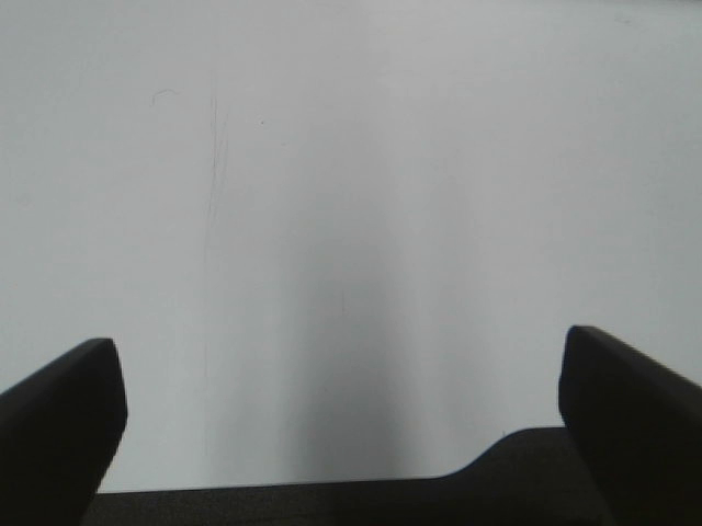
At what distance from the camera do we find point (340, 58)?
38.9cm

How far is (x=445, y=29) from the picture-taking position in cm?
40.5

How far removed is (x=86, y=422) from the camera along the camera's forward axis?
0.342 ft

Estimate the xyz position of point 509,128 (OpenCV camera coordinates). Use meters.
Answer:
(0.114, -0.078, 0.385)

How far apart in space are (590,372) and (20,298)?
0.32 m

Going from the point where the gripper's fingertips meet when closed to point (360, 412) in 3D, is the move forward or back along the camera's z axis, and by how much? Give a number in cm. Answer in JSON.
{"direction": "forward", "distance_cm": 19.5}

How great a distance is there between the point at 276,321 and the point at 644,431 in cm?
25.3

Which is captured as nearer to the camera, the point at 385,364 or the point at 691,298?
the point at 385,364

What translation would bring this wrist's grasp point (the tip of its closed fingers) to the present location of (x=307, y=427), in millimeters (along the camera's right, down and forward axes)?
(-24, 76, 190)

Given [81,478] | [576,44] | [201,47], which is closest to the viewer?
[81,478]

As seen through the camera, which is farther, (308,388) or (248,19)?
(248,19)

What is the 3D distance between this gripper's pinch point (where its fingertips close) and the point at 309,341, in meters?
0.21

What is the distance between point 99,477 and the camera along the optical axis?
0.360 ft

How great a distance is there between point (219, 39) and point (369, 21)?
10.9 cm

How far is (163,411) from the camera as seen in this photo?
0.31 meters

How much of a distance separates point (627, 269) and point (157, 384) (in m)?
0.30

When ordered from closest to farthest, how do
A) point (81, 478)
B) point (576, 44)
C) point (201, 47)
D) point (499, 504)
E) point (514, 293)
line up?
point (81, 478) < point (499, 504) < point (514, 293) < point (201, 47) < point (576, 44)

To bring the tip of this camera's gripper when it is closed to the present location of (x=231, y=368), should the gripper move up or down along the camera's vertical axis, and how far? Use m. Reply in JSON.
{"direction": "down", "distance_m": 0.044}

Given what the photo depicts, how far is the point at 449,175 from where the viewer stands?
1.211 feet

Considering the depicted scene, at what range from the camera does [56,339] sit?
31.2cm

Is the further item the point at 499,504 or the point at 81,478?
the point at 499,504

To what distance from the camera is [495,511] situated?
1.007 feet

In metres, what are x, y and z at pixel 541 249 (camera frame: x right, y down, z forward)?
(0.127, 0.007, 0.359)

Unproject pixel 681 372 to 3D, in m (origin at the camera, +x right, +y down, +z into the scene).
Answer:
(0.209, 0.084, 0.343)

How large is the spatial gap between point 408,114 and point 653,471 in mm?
316

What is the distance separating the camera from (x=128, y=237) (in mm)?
335

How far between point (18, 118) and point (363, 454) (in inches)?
11.82
